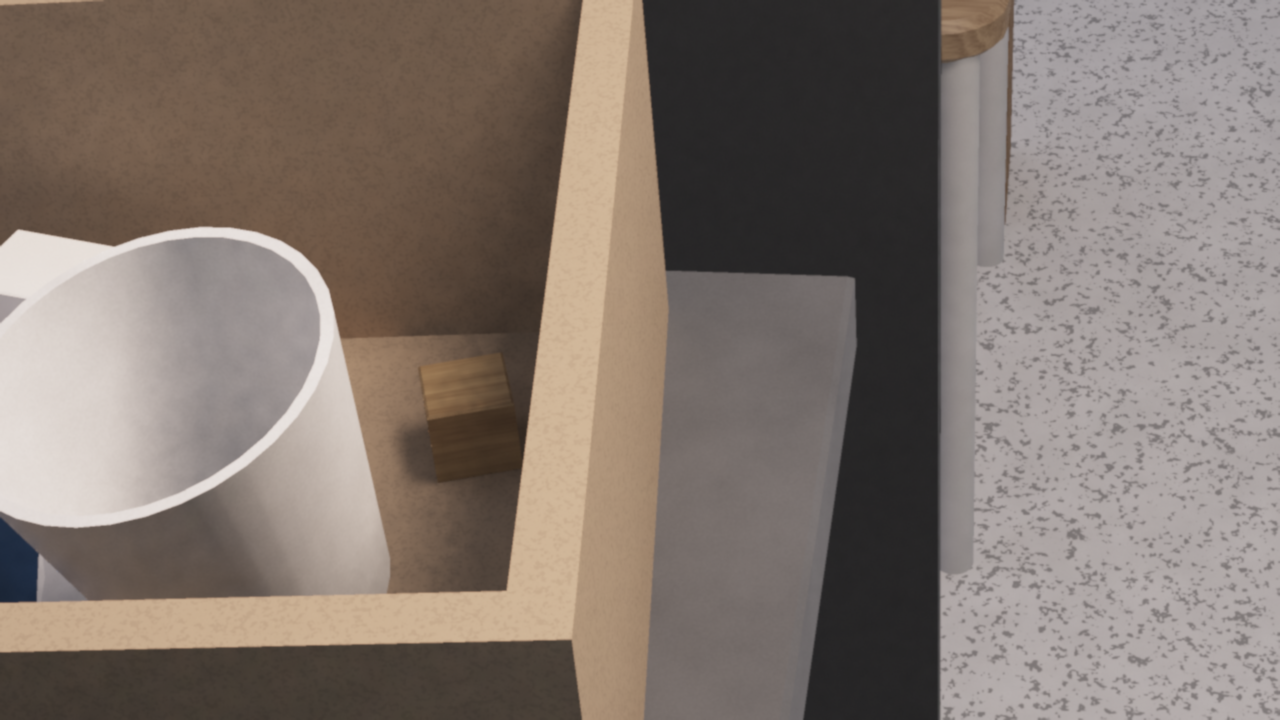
measured depth of the cup near x=176, y=408 = 57.4 cm.
range to the surface at x=613, y=483 = 52.7 cm.
the surface at x=59, y=591 or the surface at x=317, y=578 farther away = The surface at x=59, y=591.
camera-to-surface at x=937, y=401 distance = 106.8 cm.
